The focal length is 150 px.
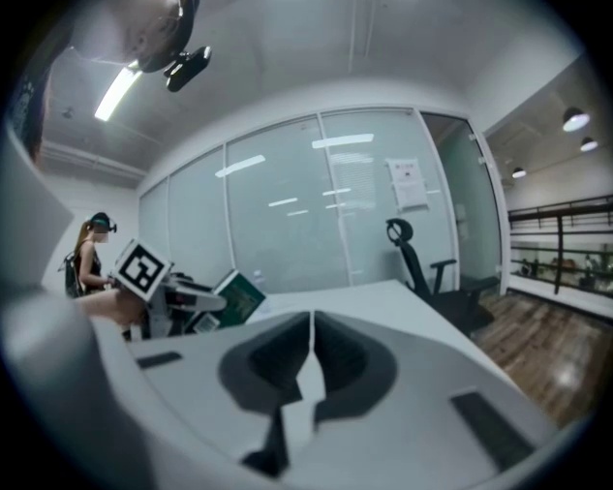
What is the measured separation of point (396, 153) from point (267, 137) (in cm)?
128.9

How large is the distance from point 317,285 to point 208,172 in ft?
5.667

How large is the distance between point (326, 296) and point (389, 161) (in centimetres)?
126.9

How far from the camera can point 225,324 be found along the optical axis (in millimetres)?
227

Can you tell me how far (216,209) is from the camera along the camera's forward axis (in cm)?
140.4

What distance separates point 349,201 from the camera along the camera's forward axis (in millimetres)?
1176

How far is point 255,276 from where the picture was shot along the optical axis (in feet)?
2.441

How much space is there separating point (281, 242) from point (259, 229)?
251mm

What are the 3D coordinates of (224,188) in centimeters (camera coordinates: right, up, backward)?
(-87.9, 59.8, -137.6)

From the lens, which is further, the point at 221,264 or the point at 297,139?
the point at 221,264

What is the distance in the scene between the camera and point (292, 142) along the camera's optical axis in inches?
48.65

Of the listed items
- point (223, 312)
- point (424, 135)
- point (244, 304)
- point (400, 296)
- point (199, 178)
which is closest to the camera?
point (223, 312)

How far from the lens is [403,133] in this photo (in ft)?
3.433

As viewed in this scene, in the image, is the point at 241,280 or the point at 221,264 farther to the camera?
the point at 221,264

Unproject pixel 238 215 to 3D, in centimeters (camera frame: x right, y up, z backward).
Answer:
(-67.4, 29.1, -135.7)

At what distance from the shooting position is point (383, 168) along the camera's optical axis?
3.634 feet

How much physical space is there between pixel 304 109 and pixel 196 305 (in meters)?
1.849

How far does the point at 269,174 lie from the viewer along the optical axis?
4.217 ft

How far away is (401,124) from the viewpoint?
104.2cm

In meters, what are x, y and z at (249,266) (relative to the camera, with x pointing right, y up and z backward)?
(-0.554, -0.212, -1.355)

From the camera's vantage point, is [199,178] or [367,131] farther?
[199,178]

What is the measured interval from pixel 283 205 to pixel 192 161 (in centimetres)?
149.0

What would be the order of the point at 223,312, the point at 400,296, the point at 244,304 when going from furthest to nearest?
1. the point at 400,296
2. the point at 244,304
3. the point at 223,312
